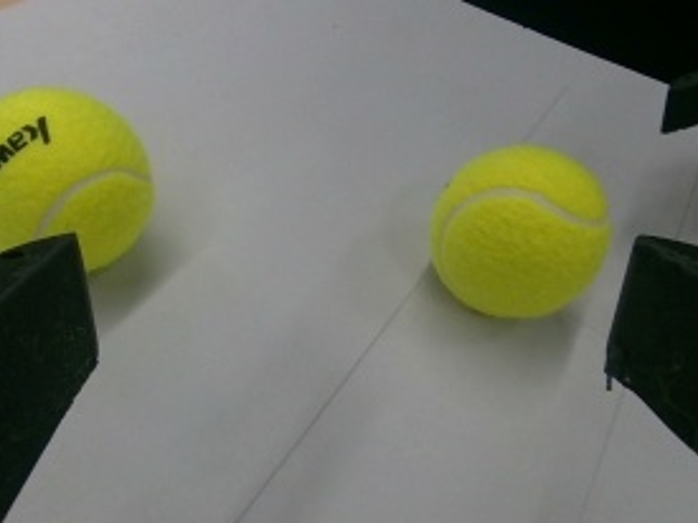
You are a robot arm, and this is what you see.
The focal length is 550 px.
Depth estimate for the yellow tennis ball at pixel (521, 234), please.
188 millimeters.
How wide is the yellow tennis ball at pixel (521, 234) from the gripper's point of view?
62 millimeters.
